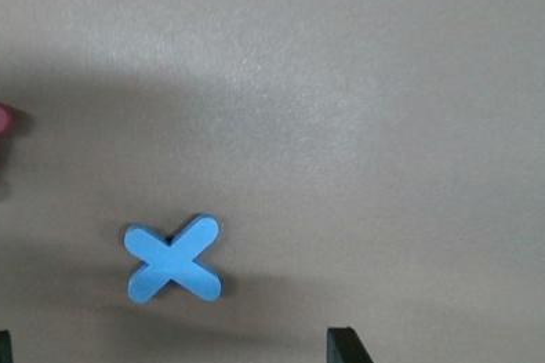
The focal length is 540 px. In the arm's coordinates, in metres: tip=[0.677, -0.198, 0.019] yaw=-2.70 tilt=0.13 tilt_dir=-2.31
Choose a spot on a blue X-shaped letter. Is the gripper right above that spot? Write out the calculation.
Blue X-shaped letter: pixel (170, 261)
Spot straight below the gripper: (166, 310)
Error right in the image ≈ 0.001 m
Error up in the image ≈ 0.019 m
Image right, in the arm's axes = (cos(yaw), sin(yaw)) = (cos(-2.70), sin(-2.70)) = (-0.904, -0.427)
Image up, in the arm's axes = (-sin(yaw), cos(yaw)) = (0.427, -0.904)
Move = error right × image right + error up × image up = 0.001 × (-0.904, -0.427) + 0.019 × (0.427, -0.904) = (0.007, -0.018) m
Goal = tip + move = (0.677, -0.198) + (0.007, -0.018) = (0.684, -0.216) m
Distance to move = √(0.007² + (-0.018)²) = 0.019 m
Lined up (within 0.02 m)? 0.019 < 0.02, so yes
